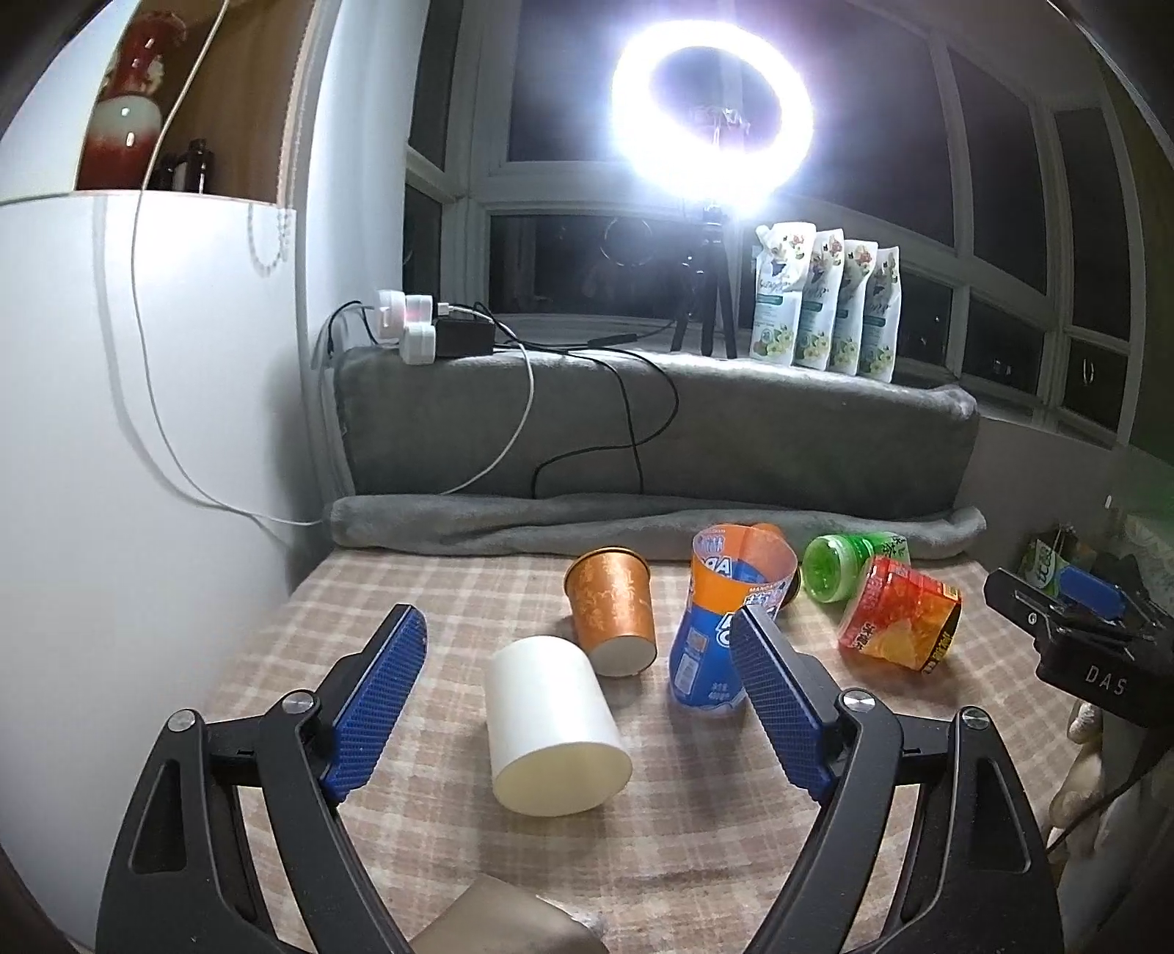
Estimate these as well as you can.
**Question:** What gripper opening do I need for the copper cup at (605, 584)?
A: 0.036m B: 0.059m
**Answer:** B

**Question:** real length of the copper cup at (605, 584)?
A: 0.151m B: 0.045m C: 0.067m D: 0.101m
**Answer:** D

**Question:** The plain white paper cup at (560, 756) and the copper cup at (605, 584): which is further from the camera?
A: the plain white paper cup B: the copper cup
**Answer:** B

